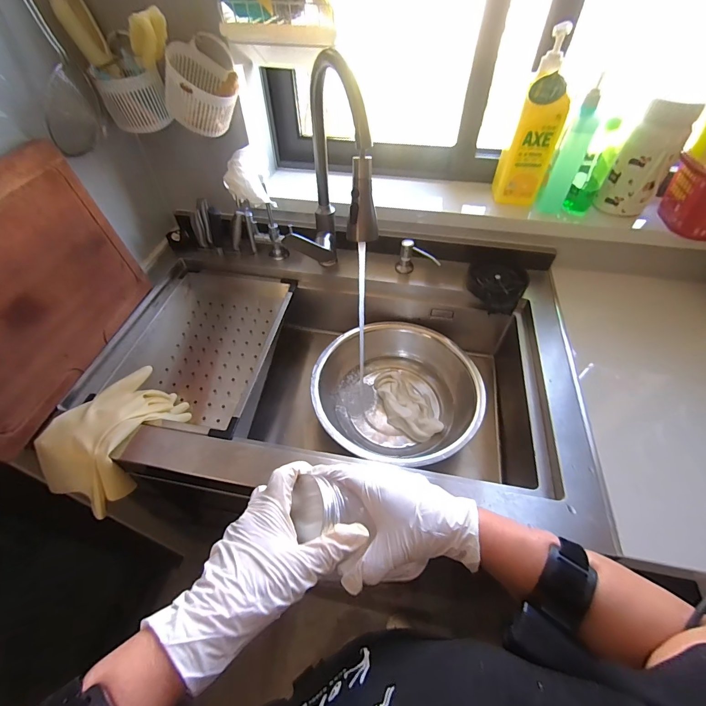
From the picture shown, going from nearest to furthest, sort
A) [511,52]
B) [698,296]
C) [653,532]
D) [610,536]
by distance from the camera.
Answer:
[610,536], [511,52], [698,296], [653,532]

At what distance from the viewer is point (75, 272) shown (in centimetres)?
61.6

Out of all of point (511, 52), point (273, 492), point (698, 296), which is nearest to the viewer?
point (273, 492)

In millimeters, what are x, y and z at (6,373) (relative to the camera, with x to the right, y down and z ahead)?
(-501, 30, 518)

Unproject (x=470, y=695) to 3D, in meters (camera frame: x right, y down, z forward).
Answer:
(0.067, 0.196, 0.205)

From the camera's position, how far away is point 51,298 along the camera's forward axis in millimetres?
577

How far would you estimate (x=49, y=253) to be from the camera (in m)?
0.574

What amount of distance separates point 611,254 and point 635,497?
2.766 ft

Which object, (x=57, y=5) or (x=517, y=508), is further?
(x=57, y=5)

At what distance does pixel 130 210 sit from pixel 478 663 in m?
0.940

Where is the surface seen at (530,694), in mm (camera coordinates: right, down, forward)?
(96, 184, 193)

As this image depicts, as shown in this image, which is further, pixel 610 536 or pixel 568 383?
pixel 568 383

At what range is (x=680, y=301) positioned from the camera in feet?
2.750

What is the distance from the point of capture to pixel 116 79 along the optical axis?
626 millimetres

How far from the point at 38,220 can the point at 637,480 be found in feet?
5.528

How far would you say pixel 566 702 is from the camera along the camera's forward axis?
183 millimetres

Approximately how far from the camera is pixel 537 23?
25.51 inches

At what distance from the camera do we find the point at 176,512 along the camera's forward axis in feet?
3.288

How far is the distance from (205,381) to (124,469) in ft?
0.753

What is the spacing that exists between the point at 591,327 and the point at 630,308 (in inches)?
4.96

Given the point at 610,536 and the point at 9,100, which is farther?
the point at 9,100

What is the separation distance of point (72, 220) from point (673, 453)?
156.7 centimetres

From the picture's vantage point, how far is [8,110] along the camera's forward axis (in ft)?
2.360
